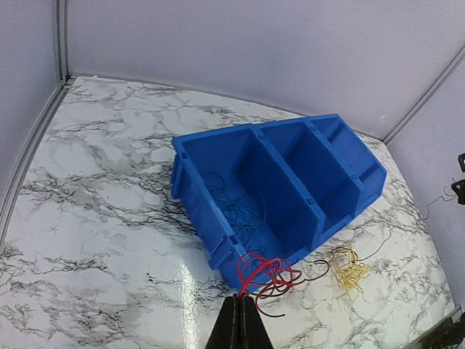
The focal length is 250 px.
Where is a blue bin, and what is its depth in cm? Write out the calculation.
Pixel: (270, 188)
Edge pixels: (247, 124), (313, 248)
Size in the image = sqrt((313 - 247)^2 + (248 - 124)^2) = 140 px
Physical size ≈ 23.6 cm
Depth = focal length * physical size / size in the image = 250 * 23.6 / 140 = 42.1 cm
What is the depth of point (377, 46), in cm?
57.9
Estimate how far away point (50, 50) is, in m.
0.42
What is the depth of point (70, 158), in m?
0.39
